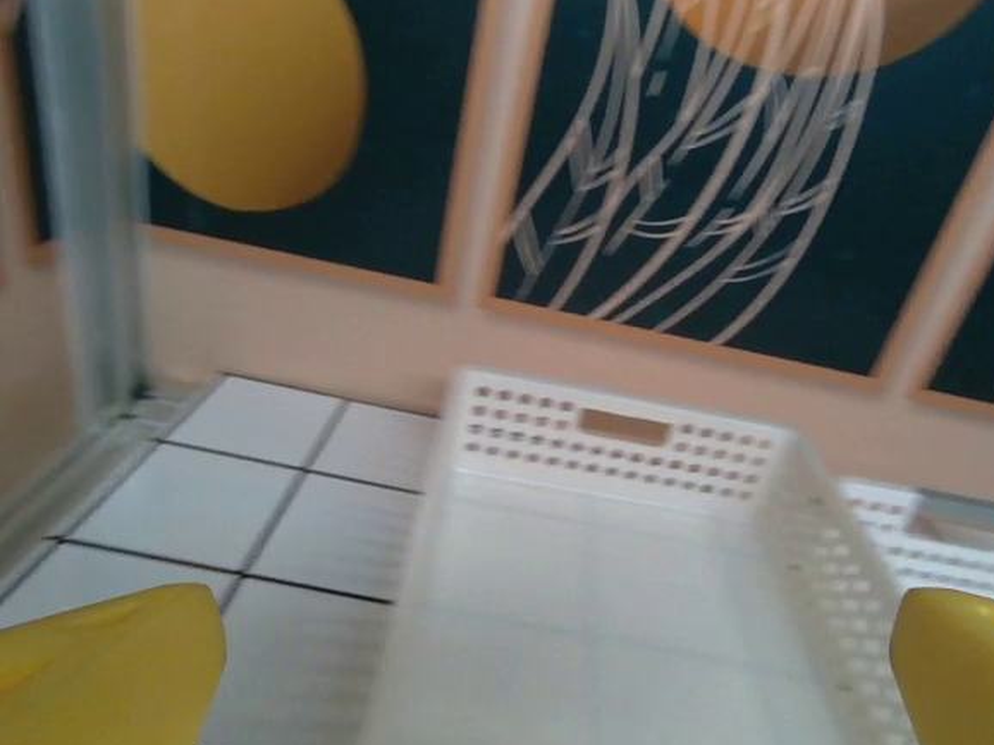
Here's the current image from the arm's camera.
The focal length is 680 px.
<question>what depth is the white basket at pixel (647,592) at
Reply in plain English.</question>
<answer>The camera is separated from the white basket at pixel (647,592) by 0.426 m.</answer>
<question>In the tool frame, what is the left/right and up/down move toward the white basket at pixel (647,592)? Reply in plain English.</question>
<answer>The alignment correction needed for the white basket at pixel (647,592) in the gripper's own frame is 0.060 m to the right and 0.241 m down.</answer>
